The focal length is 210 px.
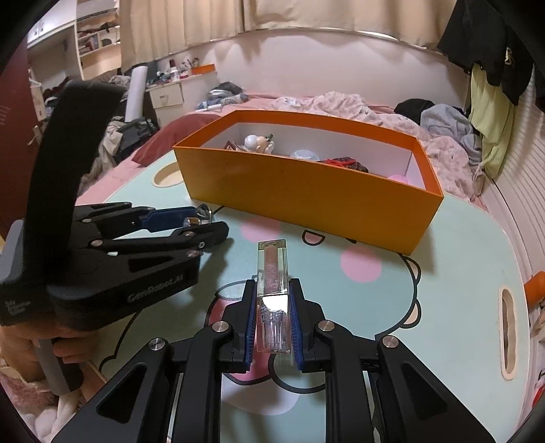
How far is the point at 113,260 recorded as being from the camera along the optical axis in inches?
3.03

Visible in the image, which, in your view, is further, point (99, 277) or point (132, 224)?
point (132, 224)

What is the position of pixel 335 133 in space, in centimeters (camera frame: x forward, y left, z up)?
(22.0, -7.5, 11.8)

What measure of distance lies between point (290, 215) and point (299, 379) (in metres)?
0.131

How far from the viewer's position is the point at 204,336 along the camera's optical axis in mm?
68

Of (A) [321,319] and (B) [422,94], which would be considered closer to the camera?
(A) [321,319]

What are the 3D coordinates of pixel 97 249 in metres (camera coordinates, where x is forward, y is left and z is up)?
(0.084, 0.094, -0.008)

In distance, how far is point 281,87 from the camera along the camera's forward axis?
1257 mm

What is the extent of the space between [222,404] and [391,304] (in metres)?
0.134

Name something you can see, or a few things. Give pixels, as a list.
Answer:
- clear rectangular bottle [272,282]

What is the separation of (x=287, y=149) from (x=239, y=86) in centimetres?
156.1

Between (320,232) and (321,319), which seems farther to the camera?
(320,232)

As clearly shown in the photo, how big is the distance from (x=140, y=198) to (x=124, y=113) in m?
1.864

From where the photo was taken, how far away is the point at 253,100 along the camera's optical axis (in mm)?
1314

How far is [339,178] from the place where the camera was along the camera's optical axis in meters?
0.132

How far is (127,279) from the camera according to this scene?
0.072 m

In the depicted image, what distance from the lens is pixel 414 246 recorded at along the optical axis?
14.4 centimetres

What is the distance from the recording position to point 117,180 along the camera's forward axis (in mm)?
764
